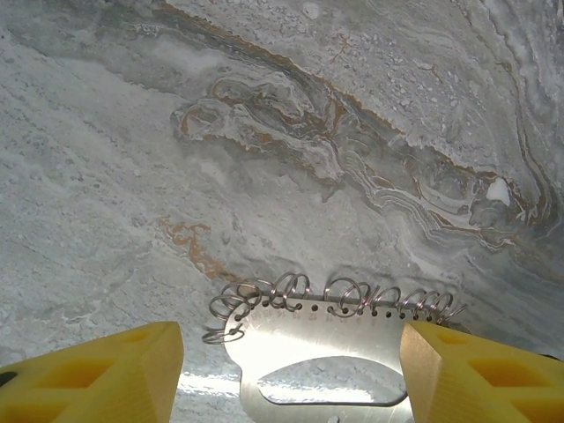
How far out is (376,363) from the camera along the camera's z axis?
0.22 m

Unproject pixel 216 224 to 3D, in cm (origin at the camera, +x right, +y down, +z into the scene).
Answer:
(-3.9, 0.7, 19.5)

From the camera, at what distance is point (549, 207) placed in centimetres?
25.9

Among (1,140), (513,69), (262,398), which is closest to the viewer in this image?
(1,140)

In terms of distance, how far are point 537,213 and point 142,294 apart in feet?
0.91

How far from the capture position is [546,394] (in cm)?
5.8

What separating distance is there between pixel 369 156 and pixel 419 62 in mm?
74

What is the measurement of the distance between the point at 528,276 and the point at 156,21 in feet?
0.99

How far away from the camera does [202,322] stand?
7.64 inches

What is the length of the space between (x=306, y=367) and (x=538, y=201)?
0.687 feet

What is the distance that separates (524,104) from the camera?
0.25m

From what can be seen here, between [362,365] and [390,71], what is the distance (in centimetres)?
19.0

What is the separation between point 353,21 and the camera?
0.707 ft

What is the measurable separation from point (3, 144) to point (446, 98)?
26.1 cm

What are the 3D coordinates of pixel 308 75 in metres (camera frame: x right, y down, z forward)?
(0.014, -0.083, 0.208)

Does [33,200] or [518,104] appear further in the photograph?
[518,104]

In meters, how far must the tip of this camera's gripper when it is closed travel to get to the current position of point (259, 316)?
0.11

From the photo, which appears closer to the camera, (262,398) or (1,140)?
(1,140)

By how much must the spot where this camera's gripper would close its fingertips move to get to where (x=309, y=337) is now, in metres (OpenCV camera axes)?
(0.013, 0.041, 0.116)

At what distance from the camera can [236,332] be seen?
19.7 cm

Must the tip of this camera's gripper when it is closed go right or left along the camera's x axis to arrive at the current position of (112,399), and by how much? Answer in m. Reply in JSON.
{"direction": "left", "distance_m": 0.032}

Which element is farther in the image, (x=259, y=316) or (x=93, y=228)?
(x=259, y=316)

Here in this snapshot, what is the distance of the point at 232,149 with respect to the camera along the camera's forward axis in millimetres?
197

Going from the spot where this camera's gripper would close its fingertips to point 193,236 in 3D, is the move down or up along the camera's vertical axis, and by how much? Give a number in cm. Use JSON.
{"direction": "up", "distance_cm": 2.1}

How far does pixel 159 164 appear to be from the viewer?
0.19 meters

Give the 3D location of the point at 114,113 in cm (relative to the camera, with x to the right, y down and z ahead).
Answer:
(-9.1, -5.2, 18.1)

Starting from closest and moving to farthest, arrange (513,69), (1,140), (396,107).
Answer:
(1,140)
(396,107)
(513,69)
